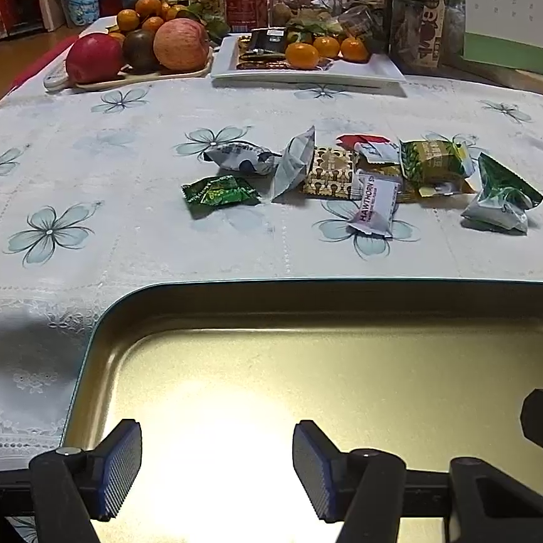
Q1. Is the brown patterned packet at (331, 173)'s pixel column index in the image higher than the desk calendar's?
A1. no

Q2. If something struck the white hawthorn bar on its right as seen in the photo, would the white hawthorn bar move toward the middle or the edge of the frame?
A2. the middle

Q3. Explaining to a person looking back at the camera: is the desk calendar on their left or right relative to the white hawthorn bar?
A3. left

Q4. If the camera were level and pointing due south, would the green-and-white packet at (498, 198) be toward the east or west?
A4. west

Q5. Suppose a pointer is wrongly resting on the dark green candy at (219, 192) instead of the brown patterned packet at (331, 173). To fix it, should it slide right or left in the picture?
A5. right

